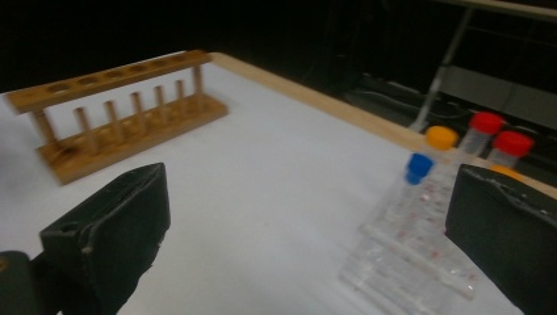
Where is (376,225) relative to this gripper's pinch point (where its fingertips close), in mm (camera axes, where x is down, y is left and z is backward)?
(42, -65, -102)

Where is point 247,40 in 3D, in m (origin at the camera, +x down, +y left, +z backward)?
(-0.705, 0.178, -1.695)

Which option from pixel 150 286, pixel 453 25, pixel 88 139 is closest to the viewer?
pixel 150 286

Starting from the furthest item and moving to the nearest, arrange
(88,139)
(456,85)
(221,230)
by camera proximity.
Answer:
1. (456,85)
2. (88,139)
3. (221,230)

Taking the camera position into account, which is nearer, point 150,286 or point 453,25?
point 150,286

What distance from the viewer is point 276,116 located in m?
0.465

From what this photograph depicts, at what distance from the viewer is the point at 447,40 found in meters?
1.727

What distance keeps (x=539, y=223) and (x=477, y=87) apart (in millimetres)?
1751

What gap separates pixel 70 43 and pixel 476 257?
106.2cm

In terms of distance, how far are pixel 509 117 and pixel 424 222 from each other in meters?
2.002

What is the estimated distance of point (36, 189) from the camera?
303mm

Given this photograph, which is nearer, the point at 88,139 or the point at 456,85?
the point at 88,139

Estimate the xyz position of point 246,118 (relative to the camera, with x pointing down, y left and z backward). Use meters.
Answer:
(-0.062, 0.049, -0.452)

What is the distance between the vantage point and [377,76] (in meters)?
2.144

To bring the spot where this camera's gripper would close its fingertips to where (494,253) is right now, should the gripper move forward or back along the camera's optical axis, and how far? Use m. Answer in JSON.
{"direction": "back", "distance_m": 0.041}

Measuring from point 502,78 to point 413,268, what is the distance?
1.671 metres

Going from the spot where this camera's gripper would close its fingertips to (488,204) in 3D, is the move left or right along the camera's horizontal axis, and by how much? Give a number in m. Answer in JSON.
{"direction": "right", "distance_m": 0.046}

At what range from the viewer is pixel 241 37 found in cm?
163.0

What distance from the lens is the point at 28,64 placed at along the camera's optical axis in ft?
2.458

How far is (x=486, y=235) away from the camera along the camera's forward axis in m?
0.074

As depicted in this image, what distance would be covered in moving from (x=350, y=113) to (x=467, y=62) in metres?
1.353

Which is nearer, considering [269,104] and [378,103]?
[269,104]

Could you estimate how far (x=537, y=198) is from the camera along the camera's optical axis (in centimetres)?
6.6

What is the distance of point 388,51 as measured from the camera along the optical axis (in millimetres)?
1950

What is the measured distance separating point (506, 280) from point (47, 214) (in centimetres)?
35.4

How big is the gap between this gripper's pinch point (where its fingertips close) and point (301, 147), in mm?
292

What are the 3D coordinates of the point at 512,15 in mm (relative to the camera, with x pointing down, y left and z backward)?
(-657, -1080, -1299)
